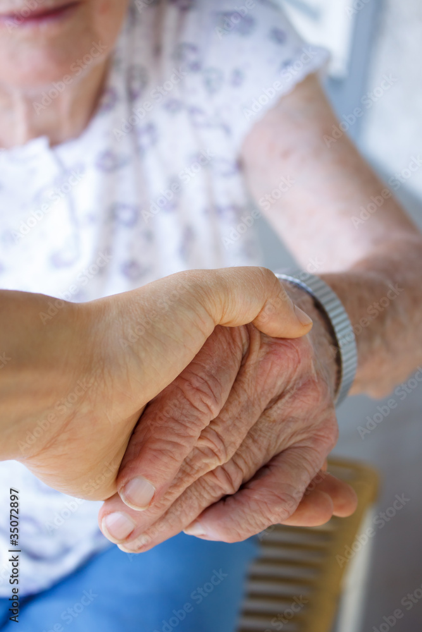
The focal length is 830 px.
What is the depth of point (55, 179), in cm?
44.1
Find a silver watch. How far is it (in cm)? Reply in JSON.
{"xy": [336, 324], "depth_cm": 38.7}
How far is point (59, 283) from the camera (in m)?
0.441
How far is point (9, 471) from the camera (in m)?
0.433
